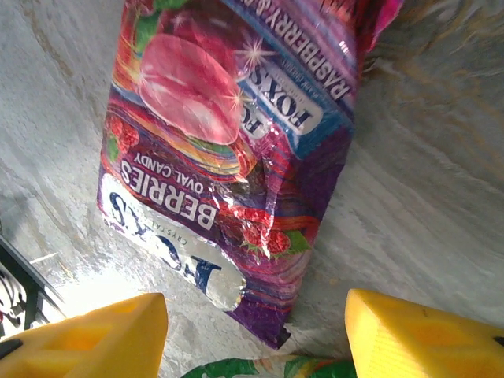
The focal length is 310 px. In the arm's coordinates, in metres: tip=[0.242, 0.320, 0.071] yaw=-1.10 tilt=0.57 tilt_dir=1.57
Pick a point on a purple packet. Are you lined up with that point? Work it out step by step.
Purple packet: pixel (228, 142)
Spot straight below the gripper: (292, 269)
Offset right in the picture ≈ -0.020 m
Offset up in the picture ≈ 0.048 m
Picture right, in the arm's axes = (cos(yaw), sin(yaw)) = (cos(-1.10), sin(-1.10)) = (0.454, -0.891)
Picture up, in the arm's axes = (-sin(yaw), cos(yaw)) = (0.891, 0.454)
Move = offset right × picture right + offset up × picture up = -0.020 × (0.454, -0.891) + 0.048 × (0.891, 0.454) = (0.034, 0.040) m
Goal = tip + move = (0.242, 0.320) + (0.034, 0.040) = (0.276, 0.360) m
Length of the move = √(0.034² + 0.040²) = 0.052 m
Lined up (within 0.02 m)? 0.052 ≥ 0.02, so no
